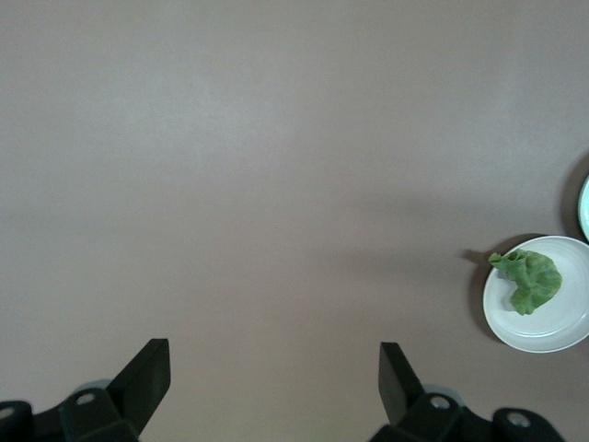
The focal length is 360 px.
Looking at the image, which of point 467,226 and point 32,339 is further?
point 32,339

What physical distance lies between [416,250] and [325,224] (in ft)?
0.510

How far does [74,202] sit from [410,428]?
0.648 metres

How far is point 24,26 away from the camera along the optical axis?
54.3 cm

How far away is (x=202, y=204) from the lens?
0.584m

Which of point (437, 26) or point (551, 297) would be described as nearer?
point (437, 26)

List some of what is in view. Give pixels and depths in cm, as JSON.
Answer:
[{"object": "beige-pink plate", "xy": [557, 326], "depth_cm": 58.7}, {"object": "lettuce", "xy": [525, 280], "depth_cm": 54.7}]

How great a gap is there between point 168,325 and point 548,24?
76.2 centimetres

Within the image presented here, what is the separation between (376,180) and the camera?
56.6 centimetres

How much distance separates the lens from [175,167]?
57.4cm

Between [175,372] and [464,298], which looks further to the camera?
[175,372]

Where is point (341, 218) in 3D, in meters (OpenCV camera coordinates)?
(0.072, -0.010, 0.579)

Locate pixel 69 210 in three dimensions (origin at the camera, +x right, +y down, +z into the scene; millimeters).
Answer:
(-383, -24, 594)

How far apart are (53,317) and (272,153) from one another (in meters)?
0.488

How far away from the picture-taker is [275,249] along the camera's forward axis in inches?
23.31

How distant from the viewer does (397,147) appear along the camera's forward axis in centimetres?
55.5

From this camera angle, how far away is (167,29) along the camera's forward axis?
537 millimetres

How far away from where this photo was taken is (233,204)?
1.908ft
